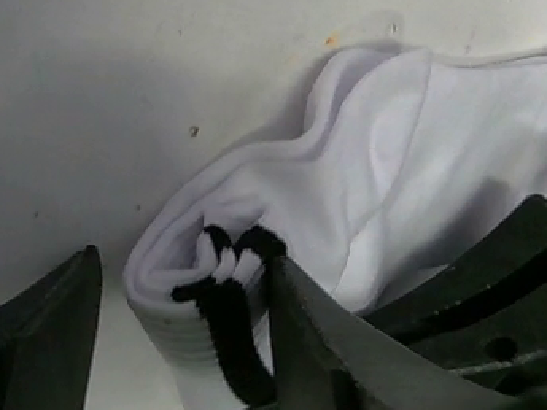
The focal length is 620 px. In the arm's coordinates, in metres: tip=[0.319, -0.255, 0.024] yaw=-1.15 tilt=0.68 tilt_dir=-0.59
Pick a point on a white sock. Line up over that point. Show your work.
White sock: at (420, 148)
Spot straight below the gripper: (182, 267)
Offset right in the image ~ 0.092 m
Offset up in the image ~ 0.004 m
Image right, in the arm's axes = (cos(yaw), sin(yaw)) = (cos(-1.15), sin(-1.15)) = (0.408, -0.913)
Image up, in the arm's axes = (-sin(yaw), cos(yaw)) = (0.913, 0.408)
Move = offset right * image right + offset up * image up = 0.092 * (0.408, -0.913) + 0.004 * (0.913, 0.408) = (0.041, -0.082) m
Target = tip + move = (0.319, -0.255) + (0.041, -0.082) = (0.360, -0.337) m
Distance to move = sqrt(0.041**2 + (-0.082)**2) = 0.092 m
Already lined up (within 0.02 m)? 0.092 >= 0.02, so no
